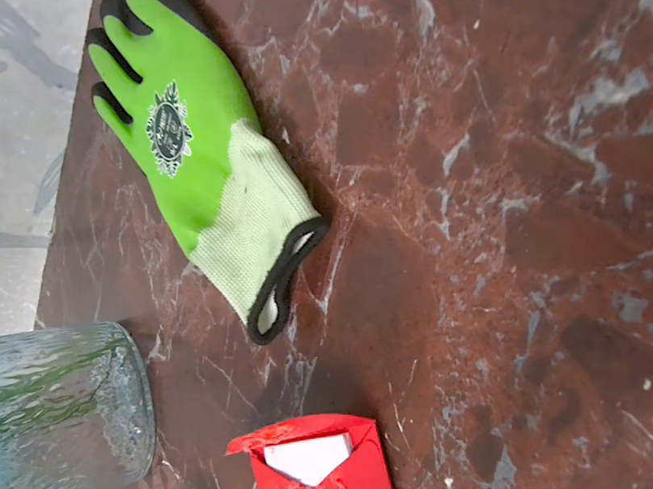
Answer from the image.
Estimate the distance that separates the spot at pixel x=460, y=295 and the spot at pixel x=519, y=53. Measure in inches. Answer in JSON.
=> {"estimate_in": 2.9}
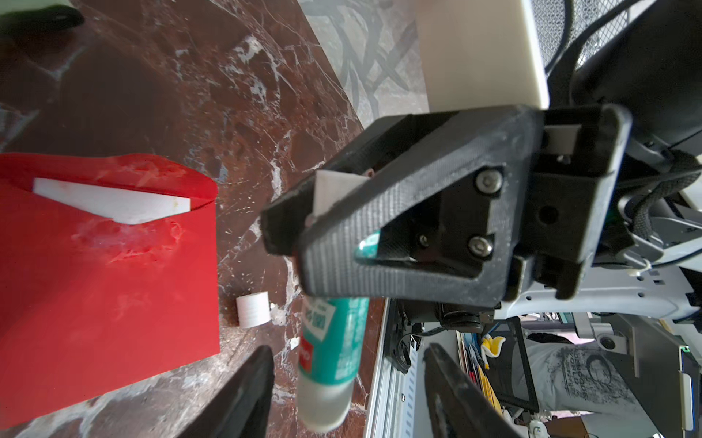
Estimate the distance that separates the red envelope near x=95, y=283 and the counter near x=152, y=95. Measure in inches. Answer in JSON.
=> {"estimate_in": 5.2}
